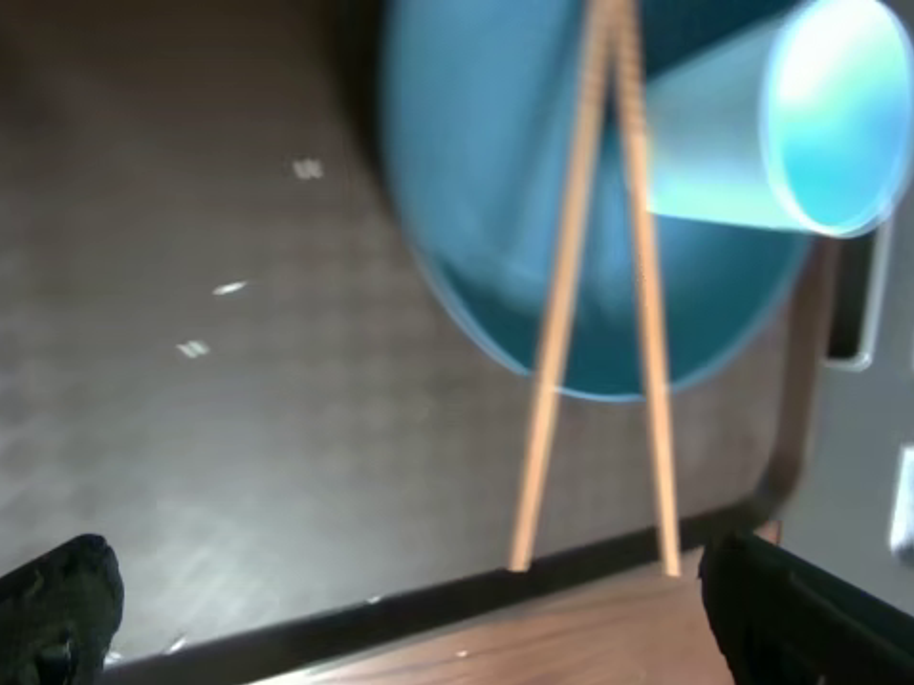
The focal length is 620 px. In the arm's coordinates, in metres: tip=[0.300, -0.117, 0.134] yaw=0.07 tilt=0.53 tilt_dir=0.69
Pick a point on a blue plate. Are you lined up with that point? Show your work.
Blue plate: at (480, 54)
Spot straight below the gripper: (233, 382)
Gap right in the picture ≈ 0.097 m
Gap up in the picture ≈ 0.122 m
Picture right, in the arm's axes = (cos(yaw), sin(yaw)) = (cos(0.07), sin(0.07)) = (0.998, 0.070)
Picture up, in the arm's axes = (-sin(yaw), cos(yaw)) = (-0.070, 0.998)
Move = gap right × picture right + gap up × picture up = 0.097 × (0.998, 0.070) + 0.122 × (-0.070, 0.998) = (0.088, 0.129) m
Goal = tip + move = (0.300, -0.117) + (0.088, 0.129) = (0.388, 0.012) m
Length of the move = √(0.088² + 0.129²) = 0.156 m
Lined up (within 0.02 m)? 0.156 ≥ 0.02, so no
